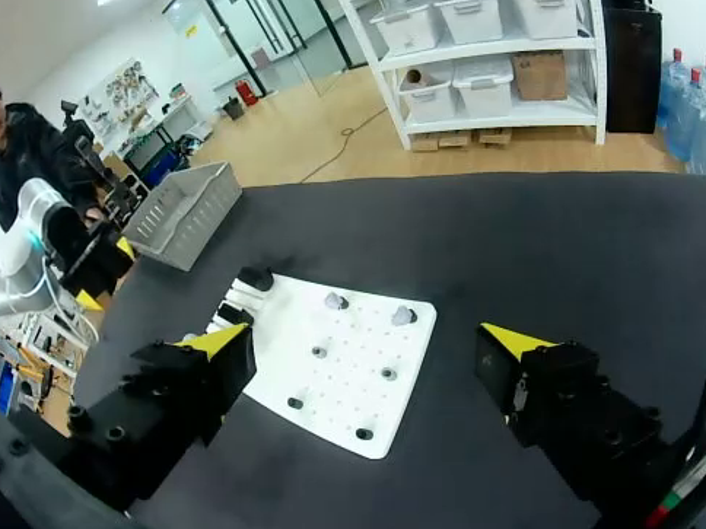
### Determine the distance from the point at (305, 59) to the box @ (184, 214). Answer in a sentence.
The Euclidean distance from the point at (305, 59) to the box @ (184, 214) measures 3666 millimetres.

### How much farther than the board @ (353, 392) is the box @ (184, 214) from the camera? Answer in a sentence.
From the viewpoint, the box @ (184, 214) is farther than the board @ (353, 392) by approximately 231 millimetres.

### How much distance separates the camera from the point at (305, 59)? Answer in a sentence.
In camera coordinates, the point at (305, 59) has a depth of 3208 millimetres.

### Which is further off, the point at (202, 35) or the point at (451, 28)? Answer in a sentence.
Comparing the point at (202, 35) with the point at (451, 28), the object at greater depth is the point at (202, 35).

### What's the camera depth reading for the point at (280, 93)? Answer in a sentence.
The camera is separated from the point at (280, 93) by 3666 millimetres.

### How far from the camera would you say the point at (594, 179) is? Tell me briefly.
The point at (594, 179) is at a depth of 278 millimetres.

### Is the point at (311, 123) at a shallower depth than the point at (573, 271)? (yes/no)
no

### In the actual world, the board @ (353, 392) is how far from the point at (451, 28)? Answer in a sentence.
As the crow flies, the board @ (353, 392) to the point at (451, 28) is 1446 millimetres.

